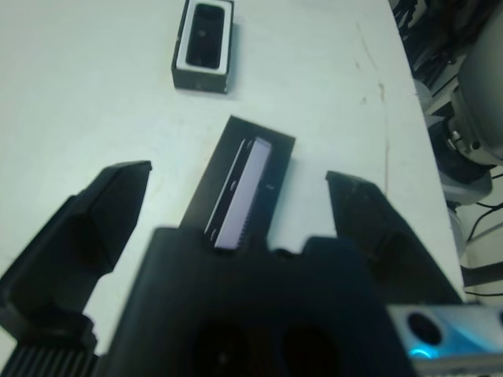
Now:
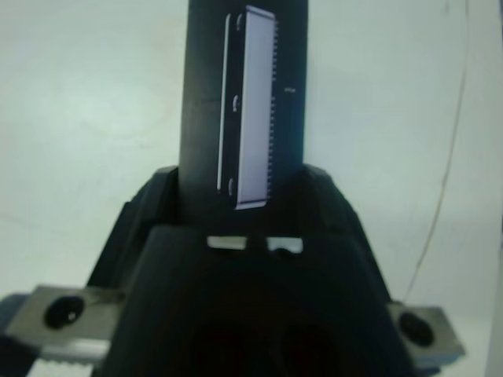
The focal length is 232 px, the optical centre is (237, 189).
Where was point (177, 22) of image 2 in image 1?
[163, 133]
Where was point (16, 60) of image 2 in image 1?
[59, 166]
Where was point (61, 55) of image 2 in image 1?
[89, 160]
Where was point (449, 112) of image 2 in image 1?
[373, 165]
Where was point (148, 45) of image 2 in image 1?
[145, 149]
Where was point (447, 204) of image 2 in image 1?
hidden
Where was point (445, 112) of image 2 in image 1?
[369, 166]
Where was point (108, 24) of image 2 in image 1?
[120, 139]
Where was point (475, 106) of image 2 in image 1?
[397, 157]
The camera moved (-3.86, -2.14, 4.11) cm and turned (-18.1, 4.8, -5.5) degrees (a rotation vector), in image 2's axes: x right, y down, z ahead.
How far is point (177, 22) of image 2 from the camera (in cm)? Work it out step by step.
Match in image 1: (163, 133)
Lens distortion: small
With the camera's turn undone = (163, 133) rotated by (18.1, -4.8, 5.5) degrees = (138, 33)
Shift in x = 138 - 177 = -39 px
Pixels from centre = 138 - 237 = -99 px
Depth = (focal length × move right - pixels from centre × move ahead) / shift = (232 × (-3.86) - (-99) × 4.11) / (-39) = (-895.52 - (-406.89)) / (-39) = -488.63 / (-39) = 12.5 cm
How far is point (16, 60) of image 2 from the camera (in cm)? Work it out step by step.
Match in image 1: (59, 166)
Lens distortion: too large to triangulate
Estimated depth ≈ 11.5 cm
